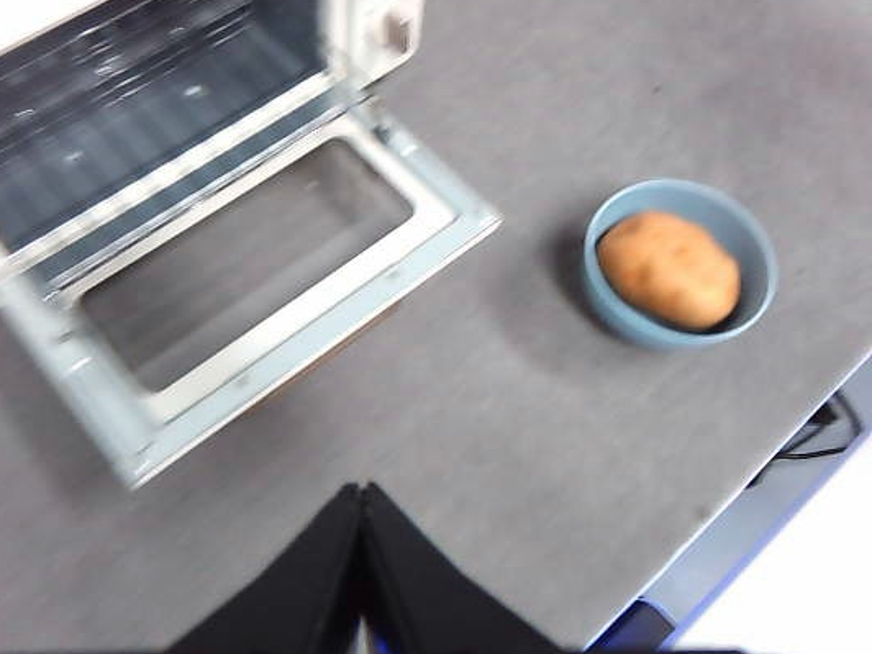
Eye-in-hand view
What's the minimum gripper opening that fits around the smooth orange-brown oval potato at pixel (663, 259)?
3.6 inches
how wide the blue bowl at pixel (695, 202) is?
4.8 inches
